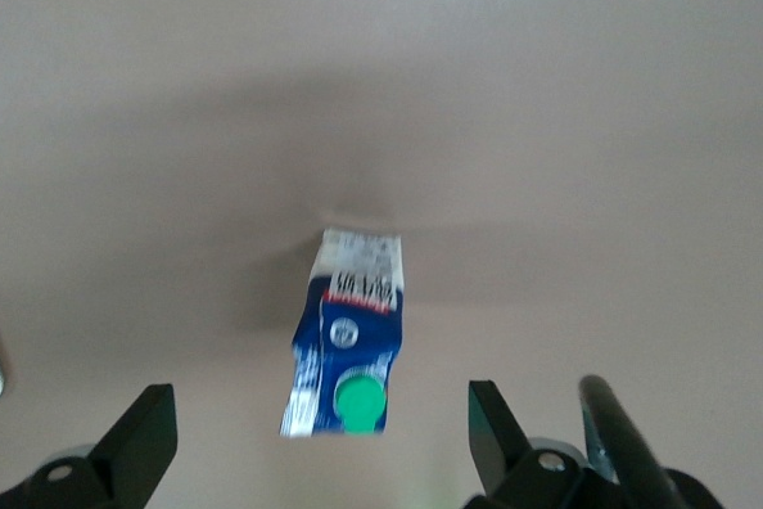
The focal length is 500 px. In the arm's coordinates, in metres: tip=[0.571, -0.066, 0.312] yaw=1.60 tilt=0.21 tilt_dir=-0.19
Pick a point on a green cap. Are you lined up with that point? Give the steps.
Green cap: pixel (359, 396)
Going straight down, the gripper lands at: (355, 163)
Offset right in the picture ≈ 0.008 m
Offset up in the picture ≈ -0.097 m
Picture right, in the arm's axes = (cos(yaw), sin(yaw)) = (cos(1.60), sin(1.60)) = (-0.029, 1.000)
Picture up, in the arm's axes = (-sin(yaw), cos(yaw)) = (-1.000, -0.029)
Move = offset right · picture right + offset up · picture up = 0.008 · (-0.029, 1.000) + (-0.097) · (-1.000, -0.029) = (0.097, 0.011) m
Target = tip + move = (0.571, -0.066) + (0.097, 0.011) = (0.668, -0.055) m
Distance to move = √(0.097² + 0.011²) = 0.098 m
Lined up (within 0.02 m)? 0.098 ≥ 0.02, so no
